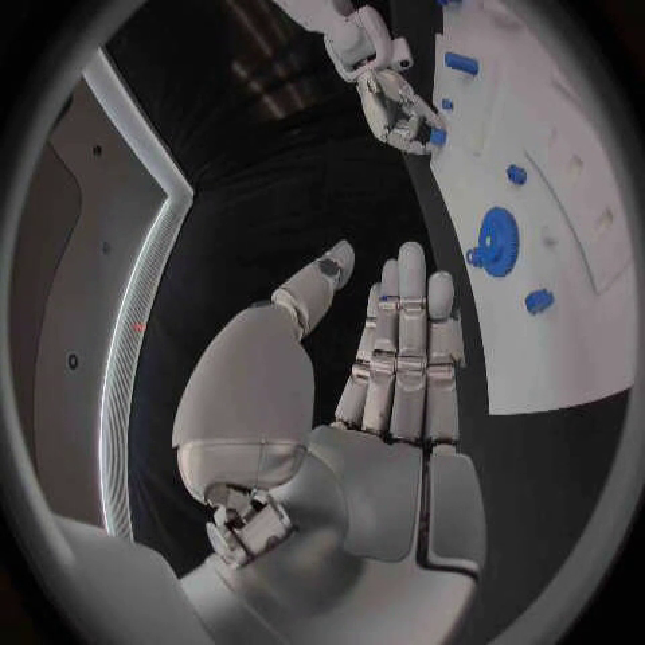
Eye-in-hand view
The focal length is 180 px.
Between the spot at pixel (328, 135) and the spot at pixel (196, 352), the one that comes first in depth is the spot at pixel (196, 352).
The 3D distance between the spot at pixel (210, 317) and the spot at pixel (362, 230) comes to 31.6 in.
Along the camera's viewing axis, the spot at pixel (270, 155) is 44.2 in out.
Between the spot at pixel (362, 230) and the spot at pixel (208, 172), the one that comes first in depth is the spot at pixel (362, 230).
